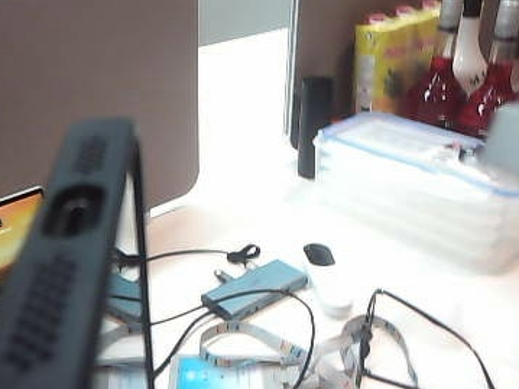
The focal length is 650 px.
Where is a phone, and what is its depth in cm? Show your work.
Position in the image: (200, 381)
Edge pixels: (169, 379), (281, 382)
Size in pixels = √((281 − 169)² + (382 − 379)²) = 112 px
Physical size ≈ 10.7 cm
Distance from the camera = focal length × physical size ÷ size in pixels = 650 × 10.7 ÷ 112 = 62.1 cm
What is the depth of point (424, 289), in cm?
77.1
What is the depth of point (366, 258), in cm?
83.9
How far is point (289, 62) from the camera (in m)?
1.031
